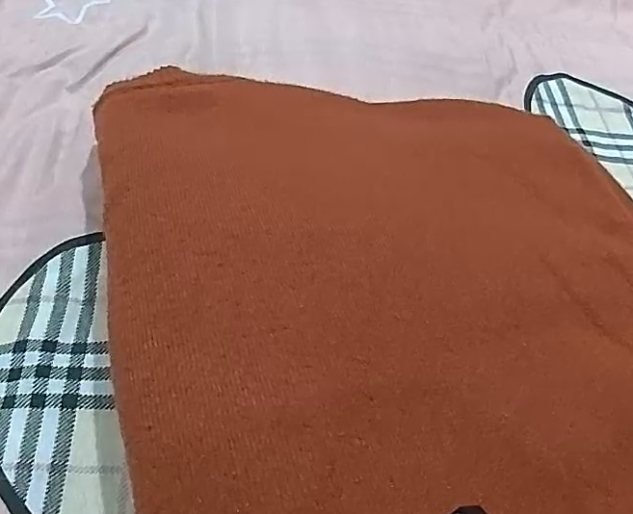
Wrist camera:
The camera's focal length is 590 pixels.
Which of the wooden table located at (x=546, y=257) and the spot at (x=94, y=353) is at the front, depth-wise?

I can't find the wooden table in this picture.

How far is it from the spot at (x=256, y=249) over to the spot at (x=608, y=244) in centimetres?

About 14.0 cm, straight-line.

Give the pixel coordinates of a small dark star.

There isn't a small dark star in this view.

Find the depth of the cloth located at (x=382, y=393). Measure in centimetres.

Its depth is about 16.4 cm.

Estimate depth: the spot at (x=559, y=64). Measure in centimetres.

I'd say 40.8 cm.

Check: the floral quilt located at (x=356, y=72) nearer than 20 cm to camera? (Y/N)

No floral quilt in view, so I can't say.

